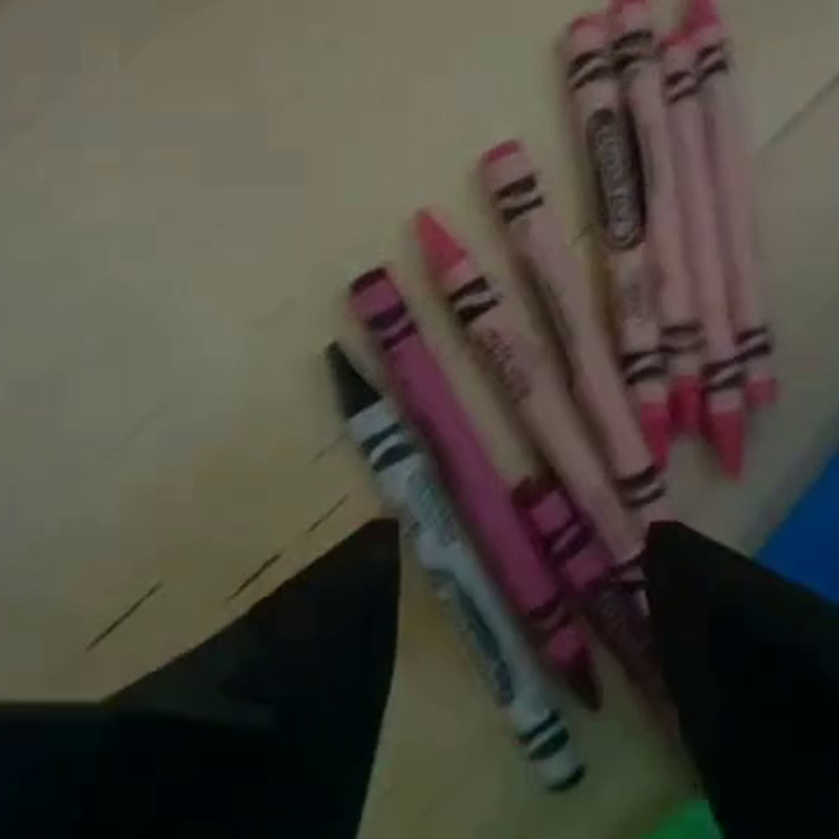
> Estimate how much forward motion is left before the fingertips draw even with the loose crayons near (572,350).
1.8 in.
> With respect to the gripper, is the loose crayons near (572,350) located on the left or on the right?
Right.
